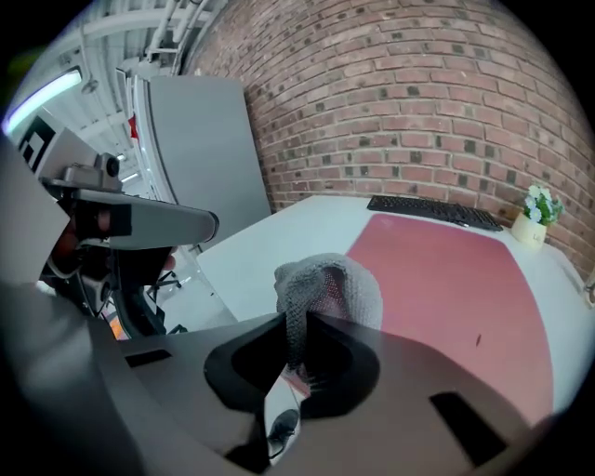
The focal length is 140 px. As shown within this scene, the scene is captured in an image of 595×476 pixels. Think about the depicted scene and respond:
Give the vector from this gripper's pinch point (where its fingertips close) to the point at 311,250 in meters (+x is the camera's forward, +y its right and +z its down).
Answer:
(0.186, 0.035, -0.034)

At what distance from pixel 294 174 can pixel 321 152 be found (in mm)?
199

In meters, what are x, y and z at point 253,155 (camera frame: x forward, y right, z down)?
(0.695, -0.253, -0.484)

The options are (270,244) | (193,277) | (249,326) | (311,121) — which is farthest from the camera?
(193,277)

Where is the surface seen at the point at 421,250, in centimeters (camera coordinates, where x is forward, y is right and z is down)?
(22.1, 24.0, 1.7)

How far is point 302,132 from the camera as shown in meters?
0.558

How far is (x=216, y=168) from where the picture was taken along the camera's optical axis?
56.1 centimetres

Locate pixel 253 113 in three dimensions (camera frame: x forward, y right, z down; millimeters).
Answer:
(641, -269, -763)

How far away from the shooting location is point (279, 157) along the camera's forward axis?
2.349 ft

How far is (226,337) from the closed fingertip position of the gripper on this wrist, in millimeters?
56

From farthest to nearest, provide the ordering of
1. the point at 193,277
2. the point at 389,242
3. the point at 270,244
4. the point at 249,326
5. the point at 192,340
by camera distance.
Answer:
1. the point at 193,277
2. the point at 270,244
3. the point at 389,242
4. the point at 249,326
5. the point at 192,340

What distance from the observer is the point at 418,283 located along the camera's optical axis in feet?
0.550

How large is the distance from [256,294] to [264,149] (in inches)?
33.25

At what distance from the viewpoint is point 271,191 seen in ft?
2.954

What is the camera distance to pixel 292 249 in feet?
1.009

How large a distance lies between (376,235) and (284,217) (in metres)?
0.307

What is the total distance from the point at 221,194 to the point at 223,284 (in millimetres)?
540

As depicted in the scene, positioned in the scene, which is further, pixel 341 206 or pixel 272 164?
pixel 272 164

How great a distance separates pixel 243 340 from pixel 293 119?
798mm

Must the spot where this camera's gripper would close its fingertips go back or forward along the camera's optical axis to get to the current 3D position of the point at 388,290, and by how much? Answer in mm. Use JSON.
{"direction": "forward", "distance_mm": 67}

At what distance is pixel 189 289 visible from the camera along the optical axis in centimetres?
130.6

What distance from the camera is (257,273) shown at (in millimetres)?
258

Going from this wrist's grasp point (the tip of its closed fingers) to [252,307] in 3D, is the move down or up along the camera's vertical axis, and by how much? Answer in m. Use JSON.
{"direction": "down", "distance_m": 0.045}

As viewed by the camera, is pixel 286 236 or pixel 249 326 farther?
pixel 286 236

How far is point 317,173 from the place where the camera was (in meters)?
0.632

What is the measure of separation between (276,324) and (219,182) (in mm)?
714

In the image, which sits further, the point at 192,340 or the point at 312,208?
the point at 312,208
